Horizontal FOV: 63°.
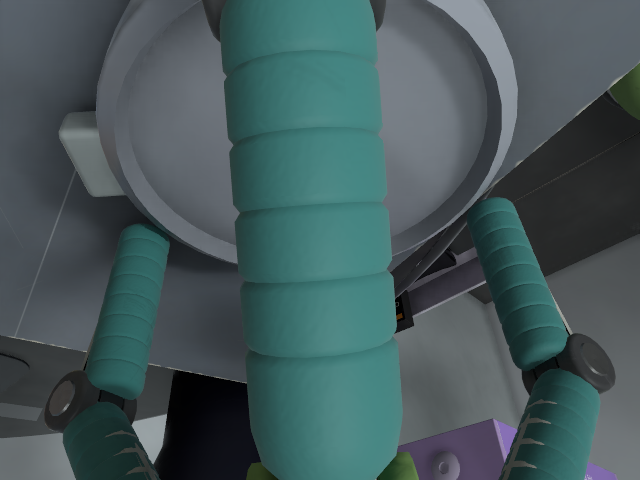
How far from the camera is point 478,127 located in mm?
127

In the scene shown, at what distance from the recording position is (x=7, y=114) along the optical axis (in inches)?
5.08

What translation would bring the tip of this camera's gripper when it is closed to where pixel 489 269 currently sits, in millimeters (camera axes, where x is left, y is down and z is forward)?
(-47, 31, 6)

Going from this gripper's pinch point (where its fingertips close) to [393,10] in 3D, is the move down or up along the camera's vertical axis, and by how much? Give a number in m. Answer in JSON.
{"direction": "up", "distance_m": 0.021}

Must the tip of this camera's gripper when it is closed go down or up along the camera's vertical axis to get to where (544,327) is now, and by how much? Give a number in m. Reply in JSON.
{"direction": "down", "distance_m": 0.044}

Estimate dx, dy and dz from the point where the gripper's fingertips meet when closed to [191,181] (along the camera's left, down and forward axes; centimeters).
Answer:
(3.1, 0.9, 0.4)

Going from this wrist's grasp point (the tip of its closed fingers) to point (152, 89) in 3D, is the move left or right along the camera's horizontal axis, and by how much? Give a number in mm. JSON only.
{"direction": "left", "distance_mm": 34}

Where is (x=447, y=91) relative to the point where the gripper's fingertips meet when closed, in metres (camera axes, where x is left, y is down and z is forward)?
(-0.031, -0.010, -0.013)

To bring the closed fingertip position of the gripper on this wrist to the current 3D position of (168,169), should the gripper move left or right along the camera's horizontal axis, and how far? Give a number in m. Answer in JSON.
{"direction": "left", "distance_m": 0.036}

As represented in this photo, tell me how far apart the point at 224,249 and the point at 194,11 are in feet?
0.23

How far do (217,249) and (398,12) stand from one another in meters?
0.08

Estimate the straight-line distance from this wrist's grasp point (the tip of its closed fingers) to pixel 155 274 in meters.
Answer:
0.05

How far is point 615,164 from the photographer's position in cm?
119.0

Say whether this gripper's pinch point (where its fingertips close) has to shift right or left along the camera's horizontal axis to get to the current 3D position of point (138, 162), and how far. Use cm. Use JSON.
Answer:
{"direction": "left", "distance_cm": 4.3}

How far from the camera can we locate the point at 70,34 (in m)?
0.11

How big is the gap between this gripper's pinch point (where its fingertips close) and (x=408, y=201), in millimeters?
33

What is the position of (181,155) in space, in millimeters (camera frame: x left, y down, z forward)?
(34, -21, 128)

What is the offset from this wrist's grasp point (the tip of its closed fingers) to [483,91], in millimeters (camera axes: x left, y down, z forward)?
(-39, -10, -12)

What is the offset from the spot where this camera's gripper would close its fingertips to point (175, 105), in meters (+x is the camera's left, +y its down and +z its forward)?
(0.030, -0.006, -0.014)

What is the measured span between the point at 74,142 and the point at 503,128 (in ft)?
0.33
